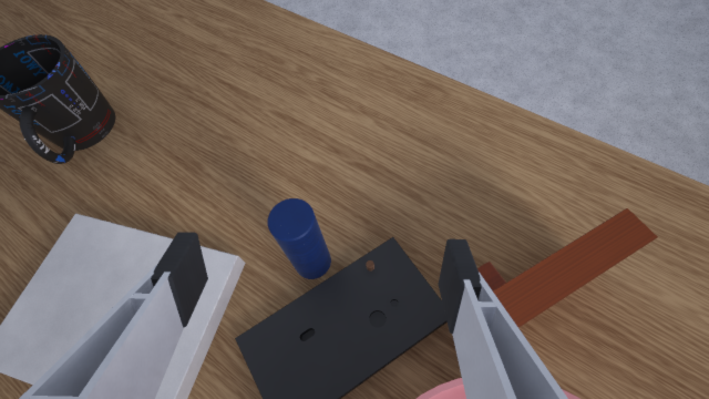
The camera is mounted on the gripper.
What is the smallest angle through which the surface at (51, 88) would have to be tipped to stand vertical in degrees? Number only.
2
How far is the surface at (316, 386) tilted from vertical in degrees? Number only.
90
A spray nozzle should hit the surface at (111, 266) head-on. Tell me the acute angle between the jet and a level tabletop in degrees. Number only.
90
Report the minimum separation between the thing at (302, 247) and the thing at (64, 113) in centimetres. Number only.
24
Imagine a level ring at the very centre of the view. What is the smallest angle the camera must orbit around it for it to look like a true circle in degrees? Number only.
29
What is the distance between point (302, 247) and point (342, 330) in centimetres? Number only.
8
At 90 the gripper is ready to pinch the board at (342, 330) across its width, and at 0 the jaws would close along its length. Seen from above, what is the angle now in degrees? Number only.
34
